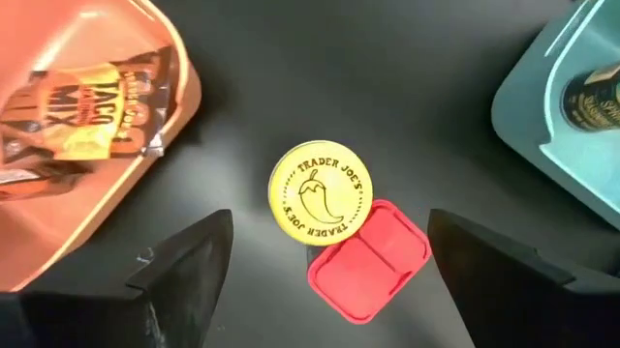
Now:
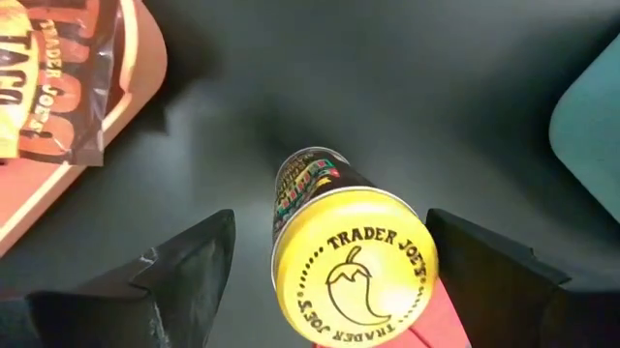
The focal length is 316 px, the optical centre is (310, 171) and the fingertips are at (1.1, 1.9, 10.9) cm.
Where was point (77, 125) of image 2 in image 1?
[147, 132]
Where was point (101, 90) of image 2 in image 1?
[161, 109]
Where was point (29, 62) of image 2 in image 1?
[118, 97]
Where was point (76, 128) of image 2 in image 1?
[145, 134]
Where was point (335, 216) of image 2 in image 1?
[301, 152]
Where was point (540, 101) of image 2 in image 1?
[483, 101]
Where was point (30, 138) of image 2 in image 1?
[118, 143]
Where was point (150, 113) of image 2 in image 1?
[189, 135]
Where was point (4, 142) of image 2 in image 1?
[101, 148]
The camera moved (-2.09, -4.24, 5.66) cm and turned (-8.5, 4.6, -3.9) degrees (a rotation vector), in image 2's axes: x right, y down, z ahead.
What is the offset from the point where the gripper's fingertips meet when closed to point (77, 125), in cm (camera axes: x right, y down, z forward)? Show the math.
Match in image 1: (147, 132)
Lens distortion: small
With the camera's turn undone = (147, 132) rotated by (8.5, -4.6, 3.9) degrees = (112, 67)
Shift in y = 67 - 125 = -58 px
Pixels from centre = 67 - 171 = -104 px
Depth = (focal length * move down - pixels from centre * move ahead) / shift = (316 * (-4.24) - (-104) * 5.66) / (-58) = (-1339.84 - (-588.64)) / (-58) = -751.2 / (-58) = 13.0 cm
Right of the camera = (x - centre x) * depth / focal length = (77 - 310) * 13.0 / 316 = -9.6 cm
Down from the camera = (y - centre y) * depth / focal length = (125 - 171) * 13.0 / 316 = -1.9 cm
Offset = (right, down, depth) - fingertips = (-9.6, -1.9, 13.0) - (1.1, 1.9, 10.9) = (-10.7, -3.8, 2.1) cm
Between the fingers? no
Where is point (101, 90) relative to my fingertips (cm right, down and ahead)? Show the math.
Match in image 1: (161, 109)
Lens distortion: small
With the camera's turn undone = (161, 109) rotated by (8.5, -4.6, 3.9) degrees = (128, 43)
Shift in y = 43 - 90 = -47 px
Pixels from centre = 43 - 171 = -128 px
Depth = (focal length * move down - pixels from centre * move ahead) / shift = (316 * (-4.24) - (-128) * 5.66) / (-47) = (-1339.84 - (-724.48)) / (-47) = -615.36 / (-47) = 13.1 cm
Right of the camera = (x - centre x) * depth / focal length = (101 - 310) * 13.1 / 316 = -8.7 cm
Down from the camera = (y - centre y) * depth / focal length = (90 - 171) * 13.1 / 316 = -3.4 cm
Offset = (right, down, depth) - fingertips = (-8.7, -3.4, 13.1) - (1.1, 1.9, 10.9) = (-9.8, -5.3, 2.2) cm
Between the fingers? no
